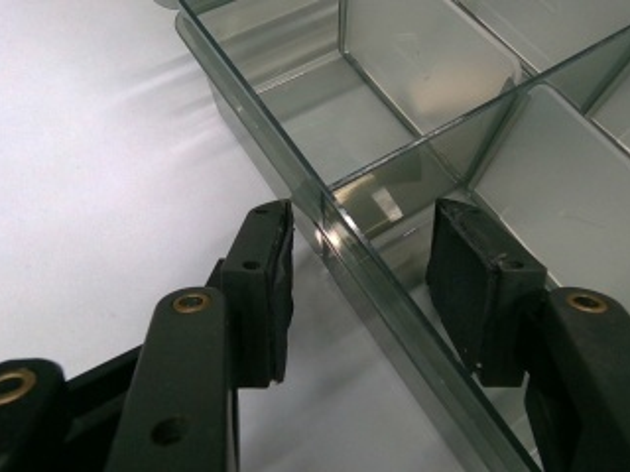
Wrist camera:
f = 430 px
Question: What depth would a depth sensor at the camera report for the spot at (585, 297)? Use a full sentence.
Answer: The depth of the spot at (585, 297) is 59 millimetres.

Question: The spot at (469, 417) is it farther from camera than the spot at (142, 282)?
Answer: Nope.

Question: So how much further back is the spot at (103, 219) than the spot at (268, 313), then? Use a full sentence.
Answer: With the spot at (268, 313) set to zero depth, the spot at (103, 219) sits at 51 millimetres.

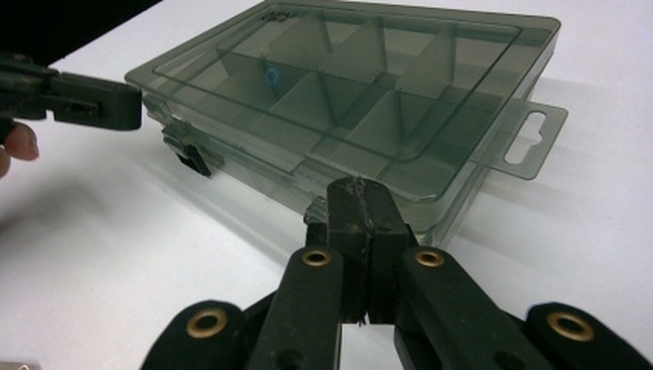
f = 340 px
Question: What depth would a depth sensor at the camera report for the spot at (268, 20)? Use a full sentence.
Answer: The depth of the spot at (268, 20) is 257 millimetres.

Question: The spot at (257, 174) is it farther from camera than the spot at (565, 113)?
Answer: Yep.

Question: So how much further back is the spot at (402, 53) than the spot at (633, 182), then? Use a full sentence.
Answer: With the spot at (633, 182) set to zero depth, the spot at (402, 53) sits at 73 millimetres.

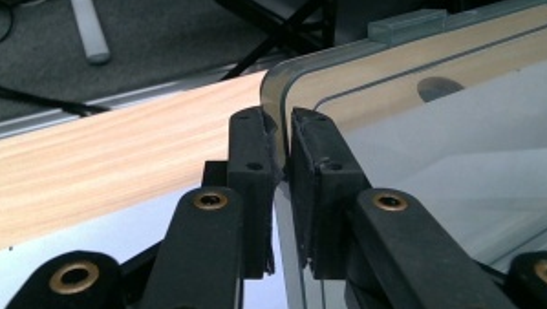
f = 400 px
Question: What depth would a depth sensor at the camera report for the spot at (429, 136)? Use a full sentence.
Answer: The depth of the spot at (429, 136) is 150 millimetres.

Question: The spot at (538, 295) is it farther from camera than the spot at (511, 48)?
Answer: Nope.

Question: So how much further back is the spot at (176, 147) than the spot at (443, 28), then? Use a full sentence.
Answer: With the spot at (443, 28) set to zero depth, the spot at (176, 147) sits at 156 millimetres.

